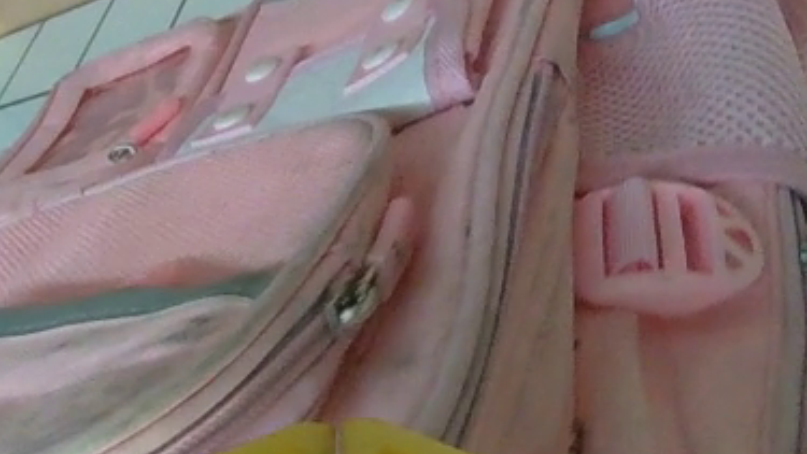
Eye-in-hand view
Where along the depth axis is the bag at pixel (x=302, y=291), counting from the camera? Answer: Roughly 16.8 cm
Before the grasp: does the pink buckle at pixel (x=666, y=248) fit within a 5.5 cm grip aperture? Answer: Yep
What's the z-distance of the pink buckle at pixel (x=666, y=248) from the camera? Answer: Roughly 20.2 cm
In three-dimensional space, how far apart are the pink buckle at pixel (x=666, y=248) and the bag at pixel (x=302, y=291)? Answer: Roughly 9.2 cm
